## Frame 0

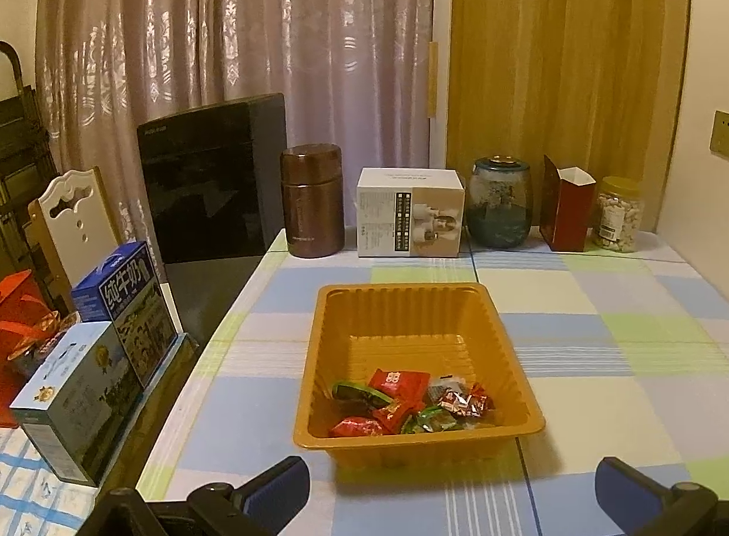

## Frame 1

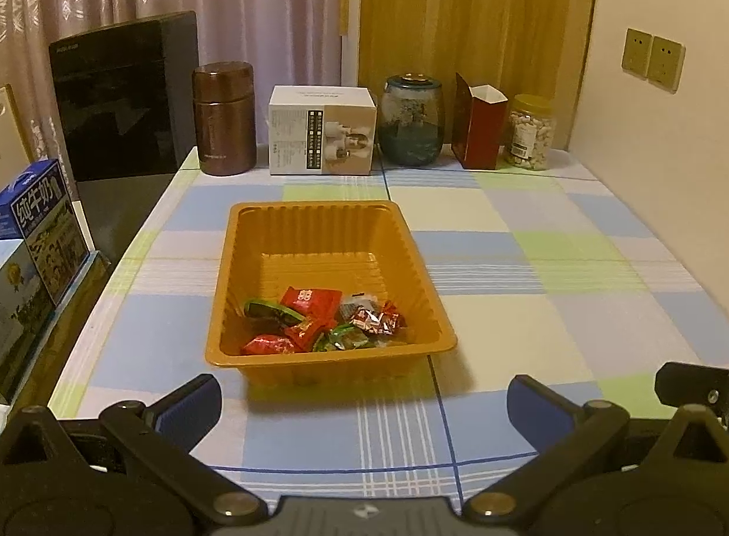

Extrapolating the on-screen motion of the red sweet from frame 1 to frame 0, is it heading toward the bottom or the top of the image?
the bottom
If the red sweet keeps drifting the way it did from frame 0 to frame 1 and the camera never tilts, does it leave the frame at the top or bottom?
top
